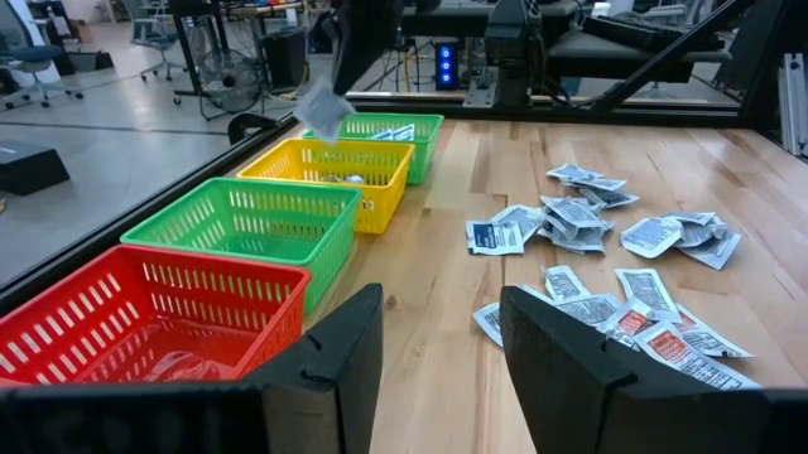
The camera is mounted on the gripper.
Q1. Can I get the width of the small white packet at pixel (323, 107)? Use centimetres.
A1. 4.5 cm.

Q2. What's the camera depth reading for the small white packet at pixel (323, 107)? Use centimetres.
A2. 39.6 cm.

